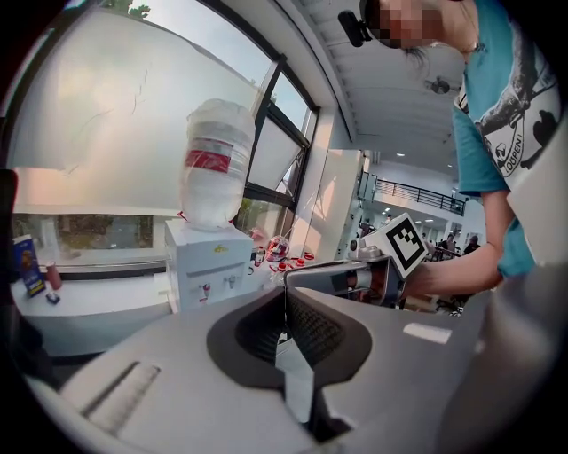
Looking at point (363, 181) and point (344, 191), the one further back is point (363, 181).
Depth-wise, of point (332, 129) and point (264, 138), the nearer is point (264, 138).
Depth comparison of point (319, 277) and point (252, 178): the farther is point (252, 178).
